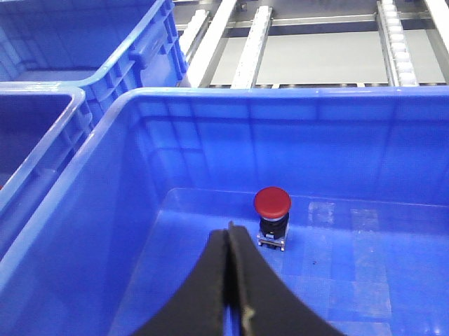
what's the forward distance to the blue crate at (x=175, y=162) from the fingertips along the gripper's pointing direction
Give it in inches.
12.3 in
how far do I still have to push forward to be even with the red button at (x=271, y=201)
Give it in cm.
21.7 cm
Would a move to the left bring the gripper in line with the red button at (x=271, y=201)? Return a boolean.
false
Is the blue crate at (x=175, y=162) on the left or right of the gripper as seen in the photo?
left
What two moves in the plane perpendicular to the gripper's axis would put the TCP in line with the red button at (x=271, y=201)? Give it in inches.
right: 1.9 in, down: 3.6 in
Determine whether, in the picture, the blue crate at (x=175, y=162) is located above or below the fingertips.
above
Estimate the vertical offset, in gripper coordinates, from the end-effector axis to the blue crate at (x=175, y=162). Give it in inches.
down: 3.4 in
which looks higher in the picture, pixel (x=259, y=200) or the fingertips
pixel (x=259, y=200)
